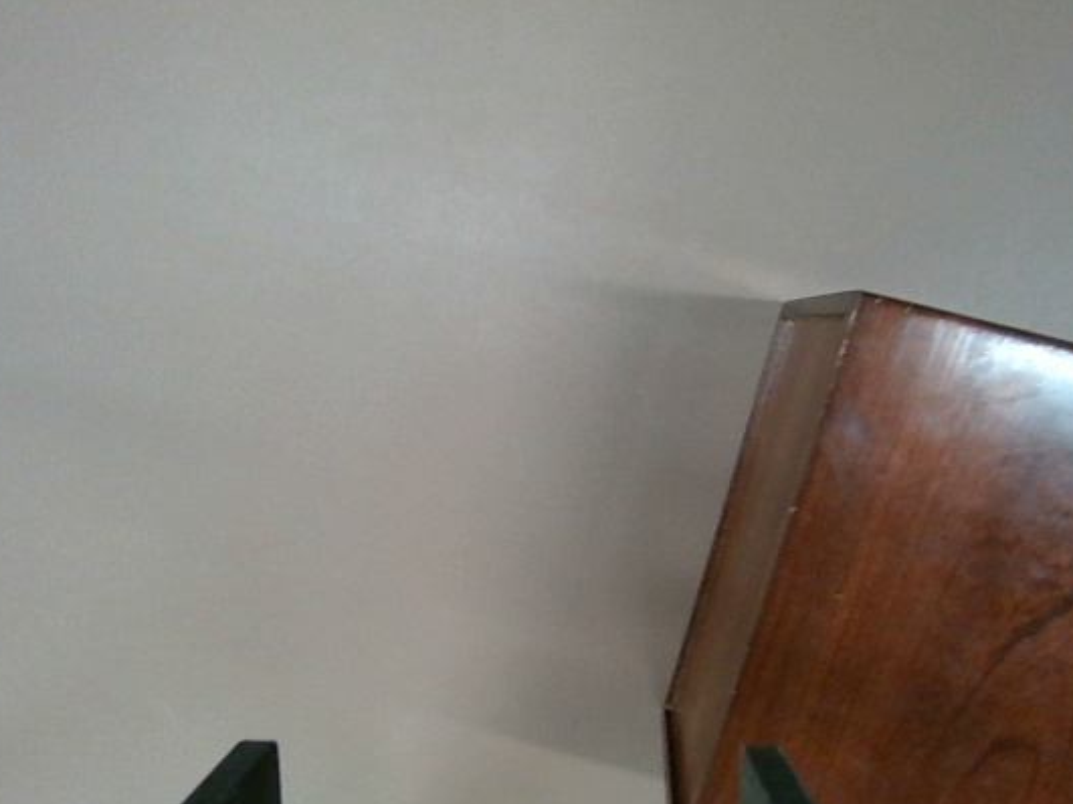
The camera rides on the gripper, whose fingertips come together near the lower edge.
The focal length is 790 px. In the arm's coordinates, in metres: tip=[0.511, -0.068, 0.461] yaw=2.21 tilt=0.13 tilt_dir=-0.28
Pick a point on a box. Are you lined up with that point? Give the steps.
Box: at (954, 621)
Spot straight below the gripper: (605, 470)
Offset right in the picture ≈ 0.190 m
Offset up in the picture ≈ -0.049 m
Picture right, in the arm's axes = (cos(yaw), sin(yaw)) = (cos(2.21), sin(2.21)) = (-0.597, 0.803)
Picture up, in the arm's axes = (-sin(yaw), cos(yaw)) = (-0.803, -0.597)
Move = offset right · picture right + offset up · picture up = 0.190 · (-0.597, 0.803) + (-0.049) · (-0.803, -0.597) = (-0.074, 0.182) m
Target = tip + move = (0.511, -0.068) + (-0.074, 0.182) = (0.437, 0.114) m
Length of the move = √((-0.074)² + 0.182²) = 0.196 m
Lined up (within 0.02 m)? 0.196 ≥ 0.02, so no
